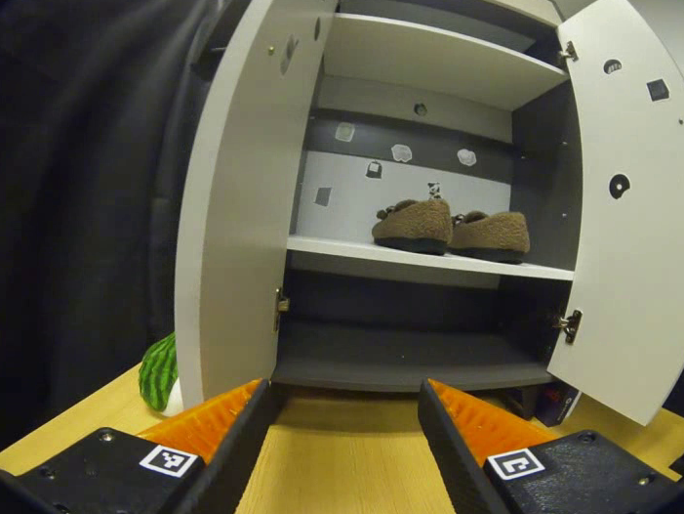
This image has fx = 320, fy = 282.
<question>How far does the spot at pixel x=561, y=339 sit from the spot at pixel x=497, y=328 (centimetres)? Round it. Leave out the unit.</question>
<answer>24</answer>
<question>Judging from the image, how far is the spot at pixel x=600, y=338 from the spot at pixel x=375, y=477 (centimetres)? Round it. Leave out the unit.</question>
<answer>40</answer>
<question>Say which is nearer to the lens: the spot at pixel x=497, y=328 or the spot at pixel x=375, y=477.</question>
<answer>spot at pixel x=375, y=477</answer>
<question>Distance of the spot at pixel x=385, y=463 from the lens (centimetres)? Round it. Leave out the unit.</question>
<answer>35</answer>
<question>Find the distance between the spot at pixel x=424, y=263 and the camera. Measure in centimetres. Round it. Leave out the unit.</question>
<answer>41</answer>
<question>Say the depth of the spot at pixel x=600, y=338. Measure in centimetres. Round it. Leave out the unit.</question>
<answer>33</answer>
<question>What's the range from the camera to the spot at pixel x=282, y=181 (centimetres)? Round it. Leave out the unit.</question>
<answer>32</answer>
